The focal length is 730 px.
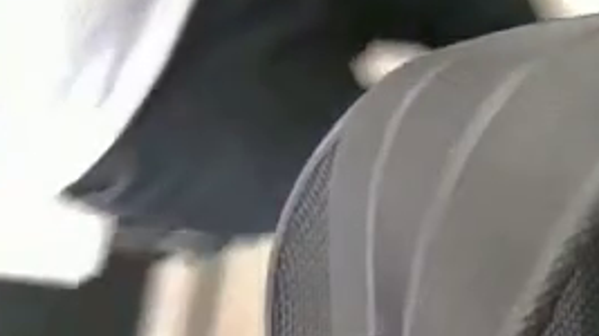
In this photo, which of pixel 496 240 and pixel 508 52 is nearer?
pixel 496 240

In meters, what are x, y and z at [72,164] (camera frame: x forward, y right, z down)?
(0.528, -0.161, -0.001)

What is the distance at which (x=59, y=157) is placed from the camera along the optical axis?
524 mm

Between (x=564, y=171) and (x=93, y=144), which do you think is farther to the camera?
(x=93, y=144)

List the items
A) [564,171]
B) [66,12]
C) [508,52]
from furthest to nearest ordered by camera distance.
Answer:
[66,12]
[508,52]
[564,171]

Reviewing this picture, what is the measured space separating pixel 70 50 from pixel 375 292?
1.313 ft

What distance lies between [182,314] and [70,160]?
1.682 meters

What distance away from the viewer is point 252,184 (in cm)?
58.1

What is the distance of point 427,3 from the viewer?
0.618 meters

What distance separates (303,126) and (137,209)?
0.148 m

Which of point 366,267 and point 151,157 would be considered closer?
point 366,267

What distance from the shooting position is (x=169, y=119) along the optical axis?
1.722 feet

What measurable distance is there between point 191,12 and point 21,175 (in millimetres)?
173

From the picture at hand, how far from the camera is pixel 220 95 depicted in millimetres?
527

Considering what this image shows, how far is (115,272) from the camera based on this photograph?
2137 millimetres

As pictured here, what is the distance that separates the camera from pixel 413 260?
9.7 cm

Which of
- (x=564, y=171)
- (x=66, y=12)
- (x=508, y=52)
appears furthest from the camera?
(x=66, y=12)

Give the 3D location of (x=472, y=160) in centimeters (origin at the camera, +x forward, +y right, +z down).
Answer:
(9.1, 2.2, -0.1)

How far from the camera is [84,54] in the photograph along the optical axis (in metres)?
0.473

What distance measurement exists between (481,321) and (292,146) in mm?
501

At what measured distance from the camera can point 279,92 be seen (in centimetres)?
55.1

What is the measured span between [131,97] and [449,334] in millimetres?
445

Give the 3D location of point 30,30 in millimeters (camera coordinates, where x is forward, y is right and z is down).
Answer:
(452, -161, -81)
